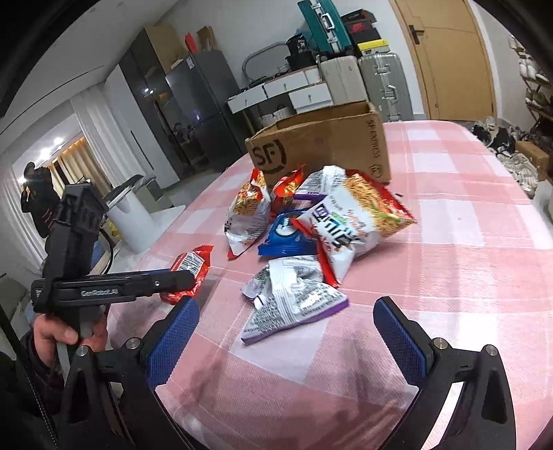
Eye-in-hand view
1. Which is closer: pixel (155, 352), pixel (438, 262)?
Pixel (155, 352)
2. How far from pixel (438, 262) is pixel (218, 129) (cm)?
262.7 cm
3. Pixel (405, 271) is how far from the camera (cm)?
18.2 cm
